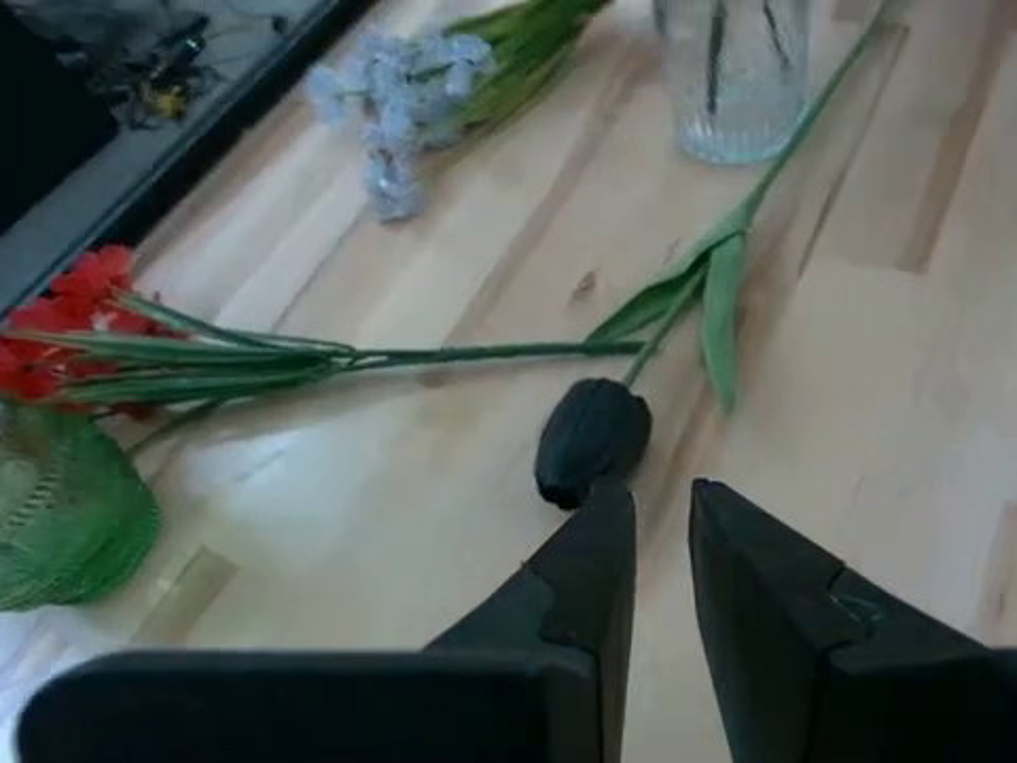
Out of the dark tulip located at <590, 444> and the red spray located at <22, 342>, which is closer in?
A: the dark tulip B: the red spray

A

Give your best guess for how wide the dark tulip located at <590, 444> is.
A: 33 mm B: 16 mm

A

